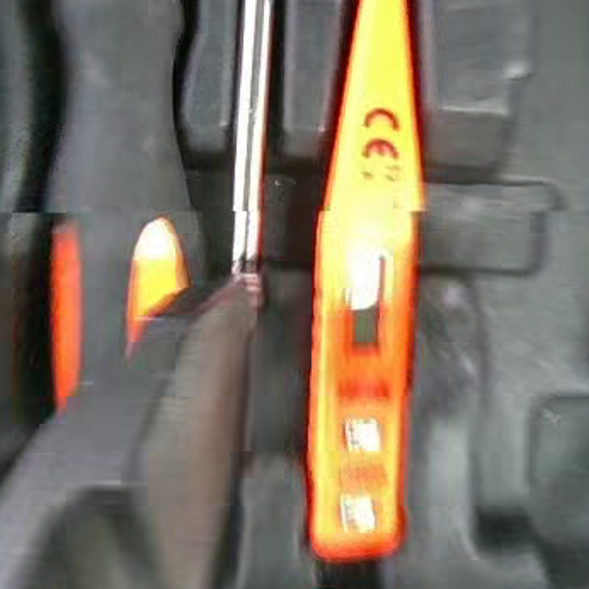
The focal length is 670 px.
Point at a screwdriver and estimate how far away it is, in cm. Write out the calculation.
Location: (365, 264)
Opposite edges: (324, 204), (421, 210)
Size in the image = √((421 - 324)² + (210 - 204)²) = 97 px
True size ≈ 1.7 cm
Depth = focal length × true size / size in the image = 670 × 1.7 / 97 = 11.7 cm
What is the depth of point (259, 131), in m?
0.11
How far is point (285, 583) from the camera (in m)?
0.12
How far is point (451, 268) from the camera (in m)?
0.13
